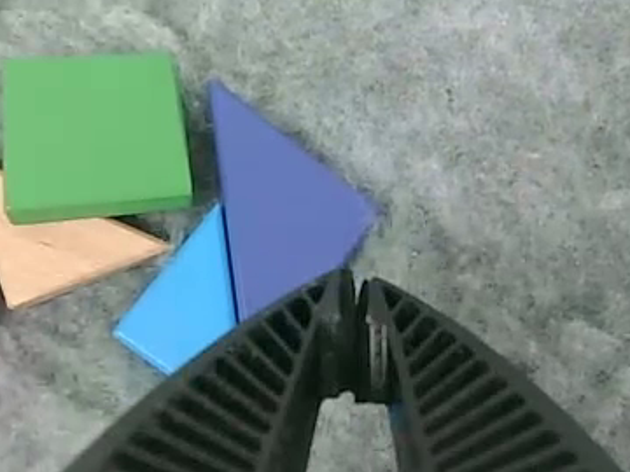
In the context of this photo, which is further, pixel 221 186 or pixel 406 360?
pixel 221 186

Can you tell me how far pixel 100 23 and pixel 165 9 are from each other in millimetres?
15

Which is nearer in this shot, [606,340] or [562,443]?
[562,443]

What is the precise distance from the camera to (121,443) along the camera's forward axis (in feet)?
0.316

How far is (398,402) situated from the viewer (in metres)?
0.110

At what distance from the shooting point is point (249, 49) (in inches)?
7.35

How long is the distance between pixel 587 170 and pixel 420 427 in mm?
110

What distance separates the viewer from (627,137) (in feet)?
0.620

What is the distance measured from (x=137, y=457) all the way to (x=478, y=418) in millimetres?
40

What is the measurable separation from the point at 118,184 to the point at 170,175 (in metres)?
0.010

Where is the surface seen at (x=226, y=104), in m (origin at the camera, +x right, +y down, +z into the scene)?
(-0.019, -0.029, 0.177)

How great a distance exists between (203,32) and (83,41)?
0.027 meters

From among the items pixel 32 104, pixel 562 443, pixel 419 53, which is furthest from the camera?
pixel 419 53

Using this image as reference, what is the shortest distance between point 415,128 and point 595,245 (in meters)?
0.052

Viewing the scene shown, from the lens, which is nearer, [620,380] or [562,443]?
[562,443]

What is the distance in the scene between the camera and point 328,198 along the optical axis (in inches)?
6.87

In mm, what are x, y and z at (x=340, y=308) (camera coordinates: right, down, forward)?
(4, 11, 123)

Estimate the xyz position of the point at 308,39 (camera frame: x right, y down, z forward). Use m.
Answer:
(-0.002, -0.047, 0.188)

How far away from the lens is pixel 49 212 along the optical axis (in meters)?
0.165

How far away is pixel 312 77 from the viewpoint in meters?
0.187

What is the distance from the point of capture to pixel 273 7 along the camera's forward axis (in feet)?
0.620

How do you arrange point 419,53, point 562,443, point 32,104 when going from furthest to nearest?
point 419,53 → point 32,104 → point 562,443

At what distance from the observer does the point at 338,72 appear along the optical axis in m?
0.187
